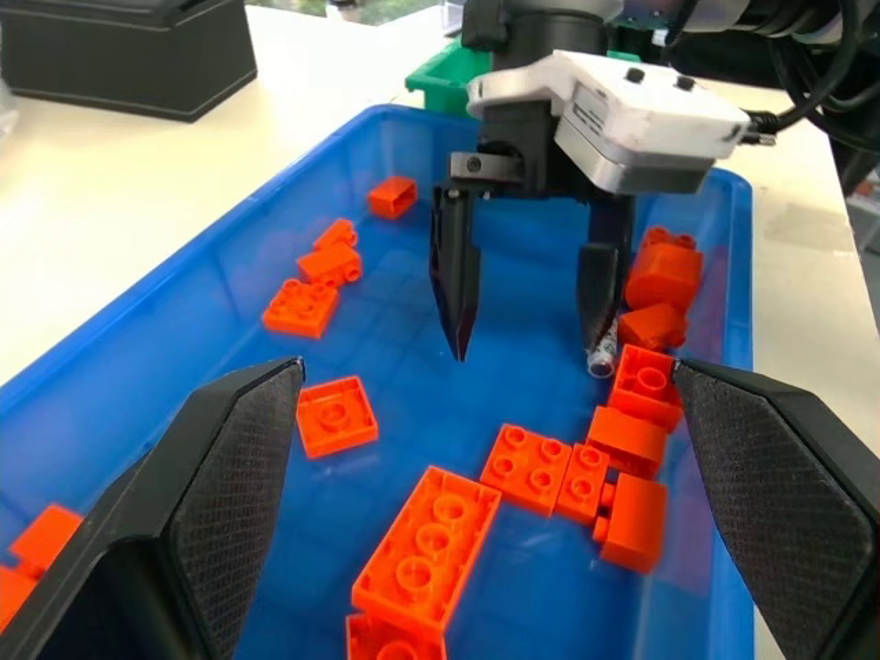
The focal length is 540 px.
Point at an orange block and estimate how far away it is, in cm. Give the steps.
Position in the image: (410, 583)
Edge pixels: (387, 534), (470, 569)
Apparent size = sqrt((470 - 387)**2 + (569 - 534)**2) = 90 px
Physical size ~ 3.1 cm
Depth = focal length * physical size / apparent size = 540 * 3.1 / 90 = 18.6 cm
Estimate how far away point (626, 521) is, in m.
0.193
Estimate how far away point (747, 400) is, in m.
0.080
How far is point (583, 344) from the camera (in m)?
0.260
